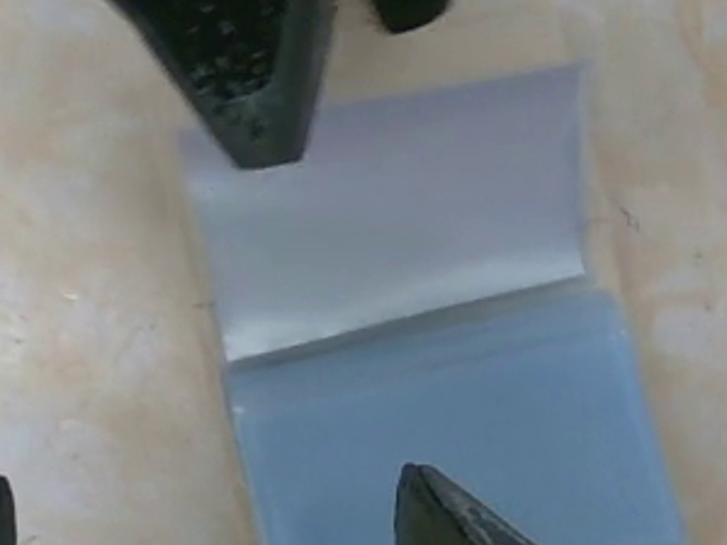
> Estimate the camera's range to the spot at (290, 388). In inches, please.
9.5 in
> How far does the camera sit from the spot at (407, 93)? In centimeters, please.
26.9 cm
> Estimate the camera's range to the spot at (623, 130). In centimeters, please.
27.8 cm
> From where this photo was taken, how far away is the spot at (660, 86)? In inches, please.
11.1 in
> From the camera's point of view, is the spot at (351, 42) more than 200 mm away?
yes
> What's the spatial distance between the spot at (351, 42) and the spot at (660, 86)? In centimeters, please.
8.0 cm
